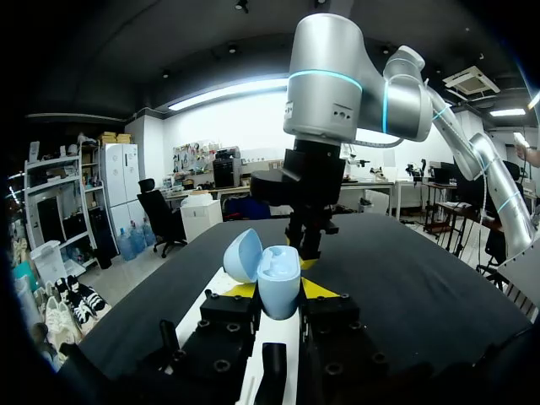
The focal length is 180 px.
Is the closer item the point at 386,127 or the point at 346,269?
the point at 386,127

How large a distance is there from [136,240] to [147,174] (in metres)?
1.40

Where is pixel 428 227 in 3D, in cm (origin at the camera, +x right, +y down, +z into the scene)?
(226.3, 23.0, 207.6)

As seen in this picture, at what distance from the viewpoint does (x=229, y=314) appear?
0.233 feet

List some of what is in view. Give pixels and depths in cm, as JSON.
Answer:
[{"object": "light blue earbud case", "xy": [278, 286], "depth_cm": 9.4}]

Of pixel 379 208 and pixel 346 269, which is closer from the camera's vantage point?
pixel 346 269

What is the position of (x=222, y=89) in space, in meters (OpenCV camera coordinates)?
(-0.992, -2.030, 2.314)

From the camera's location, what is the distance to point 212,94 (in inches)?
94.27

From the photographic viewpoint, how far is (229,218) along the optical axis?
9.013ft

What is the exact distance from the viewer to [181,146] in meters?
3.08

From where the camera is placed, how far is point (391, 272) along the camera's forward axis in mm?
275

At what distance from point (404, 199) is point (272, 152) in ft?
8.95

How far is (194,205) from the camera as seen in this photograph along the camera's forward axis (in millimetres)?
2065

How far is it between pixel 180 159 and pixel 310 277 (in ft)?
12.39

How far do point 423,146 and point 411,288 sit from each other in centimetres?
382.3

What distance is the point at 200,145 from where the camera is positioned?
304.1 centimetres

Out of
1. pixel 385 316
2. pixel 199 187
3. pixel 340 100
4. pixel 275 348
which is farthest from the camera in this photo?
pixel 199 187

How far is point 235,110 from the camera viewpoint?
2.89 m
